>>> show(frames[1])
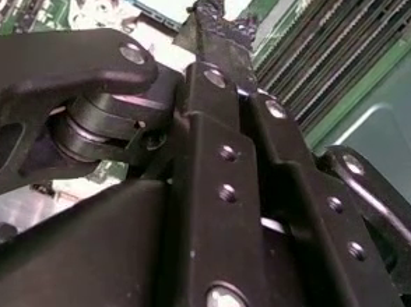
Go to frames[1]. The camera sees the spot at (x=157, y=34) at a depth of 21.2 cm.
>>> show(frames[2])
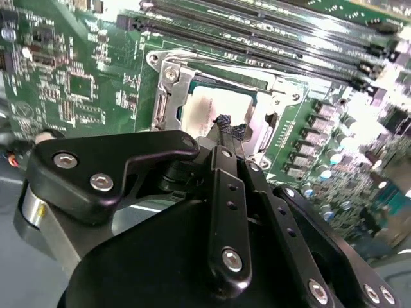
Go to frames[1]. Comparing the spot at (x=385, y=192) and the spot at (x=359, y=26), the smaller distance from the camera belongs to the spot at (x=385, y=192).
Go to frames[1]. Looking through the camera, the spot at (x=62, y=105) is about 10.8 cm away.
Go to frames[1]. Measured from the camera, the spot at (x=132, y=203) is 8.2 cm away.
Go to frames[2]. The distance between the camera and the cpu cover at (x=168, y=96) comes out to 16.5 cm.
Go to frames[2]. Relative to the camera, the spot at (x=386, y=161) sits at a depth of 19.1 cm.
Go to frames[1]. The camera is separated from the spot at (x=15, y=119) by 9.2 cm.
